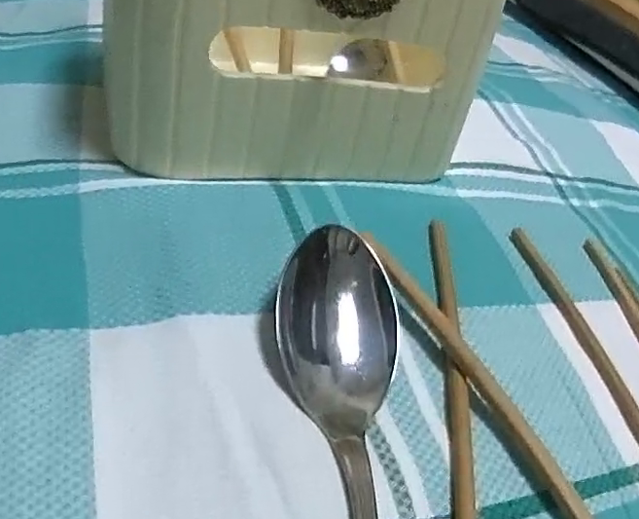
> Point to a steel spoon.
x=340, y=340
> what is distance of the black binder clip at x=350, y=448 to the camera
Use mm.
Black binder clip not visible
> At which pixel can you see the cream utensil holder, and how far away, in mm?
x=303, y=18, 202 mm
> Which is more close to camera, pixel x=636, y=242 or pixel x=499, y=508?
Pixel x=499, y=508
